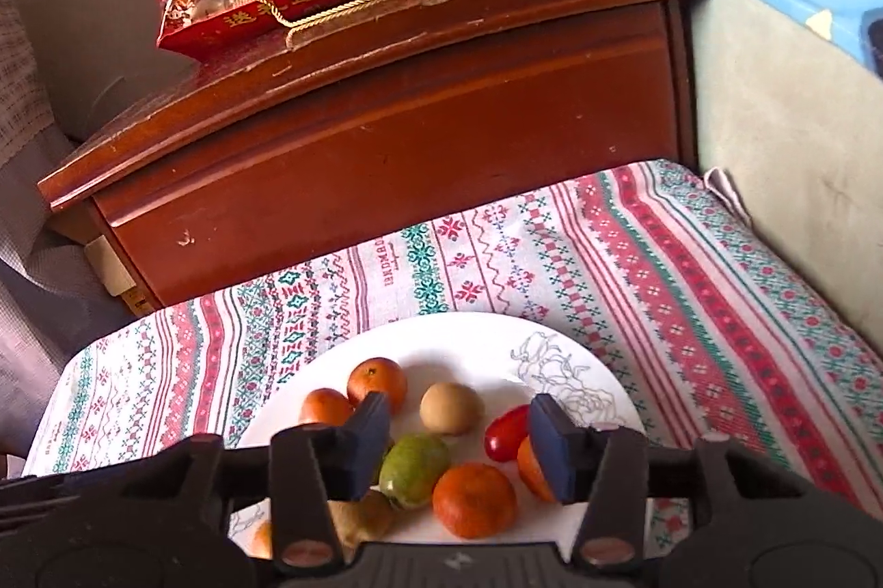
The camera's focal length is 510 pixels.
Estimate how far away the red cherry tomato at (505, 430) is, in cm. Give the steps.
Real size ~ 2.2 cm
Edge pixels: (504, 462), (507, 411)
Size in pixels = sqrt((507 - 504)**2 + (462 - 411)**2) = 51 px
Distance from the camera = focal length * real size / size in pixels = 510 * 2.2 / 51 = 22.0 cm
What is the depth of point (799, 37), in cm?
19.3
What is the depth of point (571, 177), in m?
0.35
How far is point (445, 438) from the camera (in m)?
0.23
